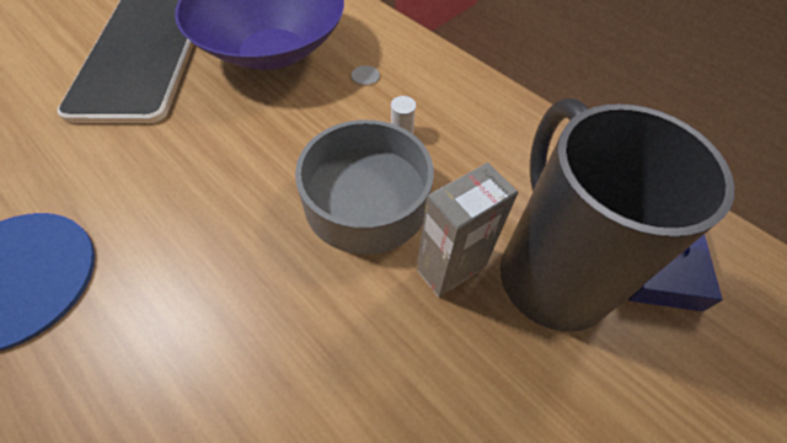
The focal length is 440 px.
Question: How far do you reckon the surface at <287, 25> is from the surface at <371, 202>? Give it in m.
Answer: 0.202 m

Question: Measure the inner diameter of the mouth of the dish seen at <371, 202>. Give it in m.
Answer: 0.076 m

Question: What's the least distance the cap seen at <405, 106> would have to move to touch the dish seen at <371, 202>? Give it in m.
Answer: 0.017 m

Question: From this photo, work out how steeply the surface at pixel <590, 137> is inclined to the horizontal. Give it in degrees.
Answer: 90 deg

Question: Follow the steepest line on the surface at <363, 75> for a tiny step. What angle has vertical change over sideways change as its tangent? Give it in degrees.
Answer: 0 deg

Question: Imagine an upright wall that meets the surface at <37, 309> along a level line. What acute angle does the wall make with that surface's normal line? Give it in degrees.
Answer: 0 deg

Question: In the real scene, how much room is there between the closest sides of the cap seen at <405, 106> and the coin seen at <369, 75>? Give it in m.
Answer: 0.047 m

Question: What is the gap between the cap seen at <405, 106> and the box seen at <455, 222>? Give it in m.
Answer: 0.091 m

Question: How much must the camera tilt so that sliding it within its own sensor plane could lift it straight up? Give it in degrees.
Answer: 57 deg

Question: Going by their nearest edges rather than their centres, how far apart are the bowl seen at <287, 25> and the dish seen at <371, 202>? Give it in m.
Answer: 0.070 m

